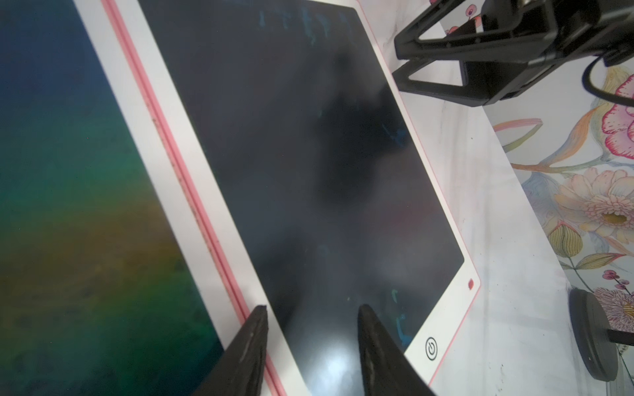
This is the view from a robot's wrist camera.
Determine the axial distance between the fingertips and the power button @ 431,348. Around 1.2 inches.
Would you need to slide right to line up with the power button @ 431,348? Yes.
